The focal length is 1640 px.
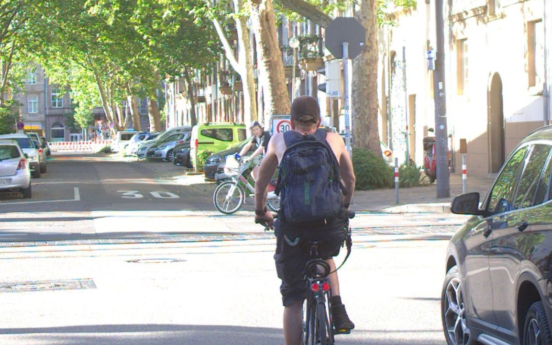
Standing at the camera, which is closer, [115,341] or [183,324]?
[115,341]

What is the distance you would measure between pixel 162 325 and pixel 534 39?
2871 cm

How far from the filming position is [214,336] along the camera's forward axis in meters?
12.7

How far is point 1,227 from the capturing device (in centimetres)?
2995

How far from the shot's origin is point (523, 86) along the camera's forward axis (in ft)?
138

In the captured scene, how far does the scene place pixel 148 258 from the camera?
21.4 metres

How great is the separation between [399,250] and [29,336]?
9.32m

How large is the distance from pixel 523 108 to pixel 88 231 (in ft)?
56.3

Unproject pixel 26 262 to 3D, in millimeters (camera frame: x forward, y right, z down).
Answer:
(20719, -3161, 1131)

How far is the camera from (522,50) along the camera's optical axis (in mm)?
42021

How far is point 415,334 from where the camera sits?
13043 mm

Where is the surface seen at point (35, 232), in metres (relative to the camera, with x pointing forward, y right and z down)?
(27.90, -4.10, 1.01)

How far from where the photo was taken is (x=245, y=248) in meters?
23.0

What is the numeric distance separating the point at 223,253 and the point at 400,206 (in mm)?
12119

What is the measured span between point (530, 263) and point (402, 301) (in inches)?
278

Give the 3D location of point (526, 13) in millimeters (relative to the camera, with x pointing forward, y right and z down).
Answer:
(41518, 6350, -3998)

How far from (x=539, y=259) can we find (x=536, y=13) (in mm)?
32425

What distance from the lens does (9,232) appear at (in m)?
28.1

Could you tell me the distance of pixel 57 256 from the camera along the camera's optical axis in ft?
71.5
